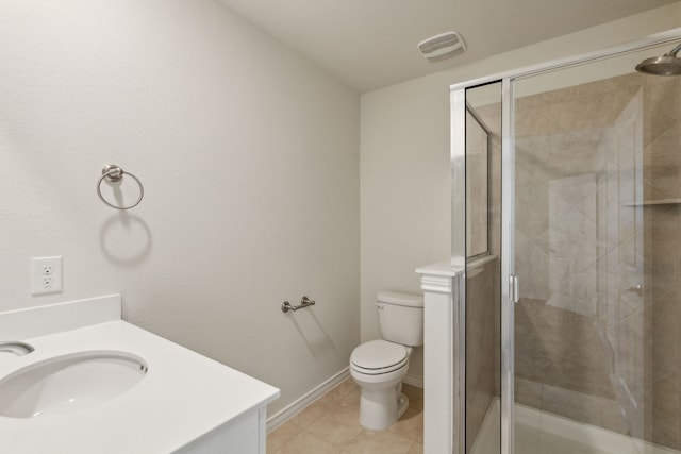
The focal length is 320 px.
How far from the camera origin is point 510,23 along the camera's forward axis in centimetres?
185

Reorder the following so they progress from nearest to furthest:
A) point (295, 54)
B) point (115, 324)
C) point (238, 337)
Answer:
point (115, 324) < point (238, 337) < point (295, 54)

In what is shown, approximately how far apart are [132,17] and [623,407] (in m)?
2.73

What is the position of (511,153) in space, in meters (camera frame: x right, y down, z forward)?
(0.81, -0.35, 1.53)

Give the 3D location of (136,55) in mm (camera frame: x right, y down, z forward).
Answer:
(-853, -717, 1356)

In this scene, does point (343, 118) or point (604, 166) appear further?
point (343, 118)

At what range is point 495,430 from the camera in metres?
1.62

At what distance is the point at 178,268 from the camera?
1511 millimetres

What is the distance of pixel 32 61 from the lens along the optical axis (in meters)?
1.10

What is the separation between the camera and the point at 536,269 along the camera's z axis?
1.56 metres

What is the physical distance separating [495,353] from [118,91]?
207 cm

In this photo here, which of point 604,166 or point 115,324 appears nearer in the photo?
point 115,324

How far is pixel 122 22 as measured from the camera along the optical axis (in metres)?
1.31

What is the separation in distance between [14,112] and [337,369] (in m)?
2.32

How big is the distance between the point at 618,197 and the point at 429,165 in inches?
47.7

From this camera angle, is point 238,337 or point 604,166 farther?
point 238,337

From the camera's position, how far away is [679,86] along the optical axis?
1.30 meters

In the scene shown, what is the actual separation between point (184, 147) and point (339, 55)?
4.14ft

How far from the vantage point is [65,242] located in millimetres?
1170

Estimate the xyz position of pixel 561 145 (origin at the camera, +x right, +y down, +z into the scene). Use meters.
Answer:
(1.04, -0.39, 1.53)

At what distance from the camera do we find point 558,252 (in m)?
1.54

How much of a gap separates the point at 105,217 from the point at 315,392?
1720 millimetres

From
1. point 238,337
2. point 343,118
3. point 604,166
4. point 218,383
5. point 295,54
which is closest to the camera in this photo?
point 218,383
